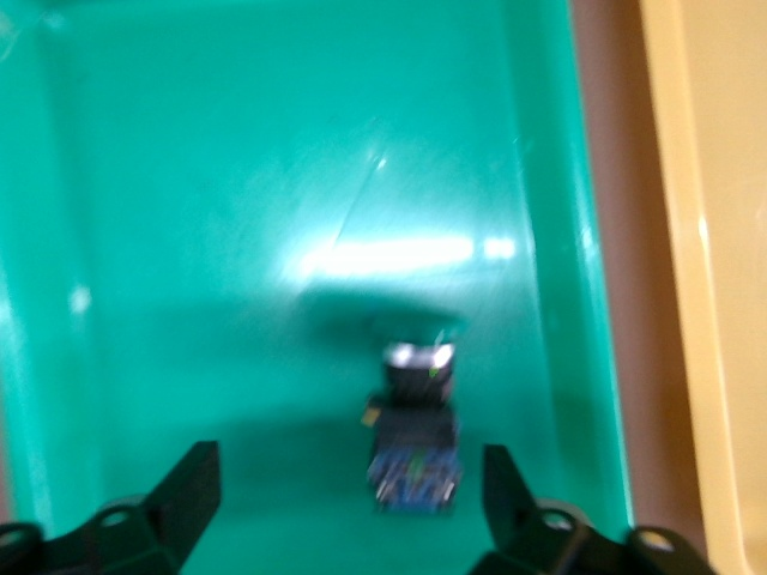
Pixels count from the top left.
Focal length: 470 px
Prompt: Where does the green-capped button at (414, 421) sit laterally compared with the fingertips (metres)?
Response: 0.02 to the right

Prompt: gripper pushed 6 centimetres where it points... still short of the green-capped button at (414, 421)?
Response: No.

